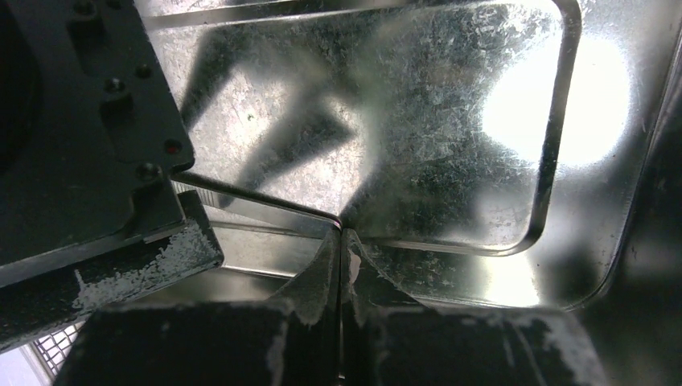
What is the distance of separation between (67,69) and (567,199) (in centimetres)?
15.0

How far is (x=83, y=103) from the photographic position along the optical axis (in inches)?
2.68

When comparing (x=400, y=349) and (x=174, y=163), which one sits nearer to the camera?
(x=400, y=349)

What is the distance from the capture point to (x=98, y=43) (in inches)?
3.08

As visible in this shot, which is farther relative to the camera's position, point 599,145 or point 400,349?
point 599,145

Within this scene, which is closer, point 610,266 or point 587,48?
point 587,48

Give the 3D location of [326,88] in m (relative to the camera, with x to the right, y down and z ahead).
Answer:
(-0.008, -0.040, 0.133)

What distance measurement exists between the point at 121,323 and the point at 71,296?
0.190ft

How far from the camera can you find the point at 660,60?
3.94 inches

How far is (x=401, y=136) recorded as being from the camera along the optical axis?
13.4 centimetres

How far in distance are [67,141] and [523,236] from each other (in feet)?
0.477

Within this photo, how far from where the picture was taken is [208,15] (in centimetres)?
13.6

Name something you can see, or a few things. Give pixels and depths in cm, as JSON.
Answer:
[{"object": "thin tweezers", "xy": [257, 200], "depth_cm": 16.6}]

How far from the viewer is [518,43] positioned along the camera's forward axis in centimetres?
11.0

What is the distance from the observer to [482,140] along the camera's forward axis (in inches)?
4.97

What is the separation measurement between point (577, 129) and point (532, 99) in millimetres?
18

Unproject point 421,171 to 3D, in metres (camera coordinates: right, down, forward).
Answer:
(0.030, -0.009, 0.138)

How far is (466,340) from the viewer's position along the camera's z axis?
0.031 metres
